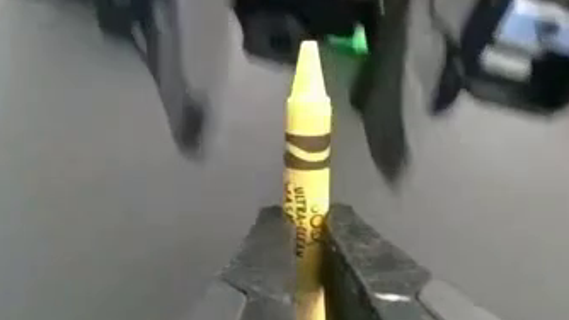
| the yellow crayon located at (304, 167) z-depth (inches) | 4.0 |
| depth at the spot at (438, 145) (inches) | 15.1 |
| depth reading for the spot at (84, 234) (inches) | 10.0 |
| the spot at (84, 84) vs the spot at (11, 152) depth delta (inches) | 2.4 |
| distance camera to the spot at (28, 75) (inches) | 13.4 |
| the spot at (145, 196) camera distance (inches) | 11.1 |
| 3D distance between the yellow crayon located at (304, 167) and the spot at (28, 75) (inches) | 11.6 |
